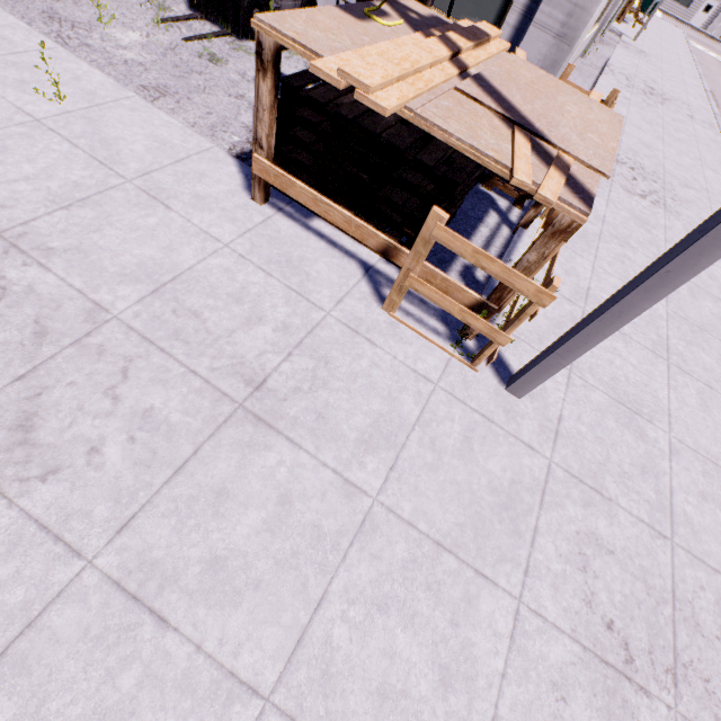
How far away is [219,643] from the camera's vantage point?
2018 millimetres

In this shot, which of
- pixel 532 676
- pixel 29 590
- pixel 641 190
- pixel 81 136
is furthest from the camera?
pixel 641 190

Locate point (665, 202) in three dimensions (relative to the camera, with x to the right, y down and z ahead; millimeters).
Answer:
(6683, -3471, 7906)

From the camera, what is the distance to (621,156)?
8781 mm

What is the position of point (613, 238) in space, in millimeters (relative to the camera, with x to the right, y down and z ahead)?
(4357, -2106, 6211)

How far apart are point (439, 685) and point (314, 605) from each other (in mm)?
896

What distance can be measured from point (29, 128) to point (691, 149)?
630 inches

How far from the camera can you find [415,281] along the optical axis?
3291mm

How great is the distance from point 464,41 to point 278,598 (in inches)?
208

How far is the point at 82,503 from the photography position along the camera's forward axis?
2.18 metres

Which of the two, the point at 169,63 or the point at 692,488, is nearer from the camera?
the point at 692,488

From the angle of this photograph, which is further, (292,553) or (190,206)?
(190,206)

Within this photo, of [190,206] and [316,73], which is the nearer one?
[316,73]

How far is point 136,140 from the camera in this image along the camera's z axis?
4094 mm

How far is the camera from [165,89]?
5.06 m

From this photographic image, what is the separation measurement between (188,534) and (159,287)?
2053 millimetres

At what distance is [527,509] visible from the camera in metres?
2.99

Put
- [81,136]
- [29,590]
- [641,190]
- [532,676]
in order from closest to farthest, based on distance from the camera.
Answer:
[29,590], [532,676], [81,136], [641,190]

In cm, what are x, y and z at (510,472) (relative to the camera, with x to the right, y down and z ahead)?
(131, 98, 314)

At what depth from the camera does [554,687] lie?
2.36 metres

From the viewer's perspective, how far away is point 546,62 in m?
6.91

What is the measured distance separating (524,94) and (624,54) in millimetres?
21576

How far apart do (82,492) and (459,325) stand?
350 centimetres
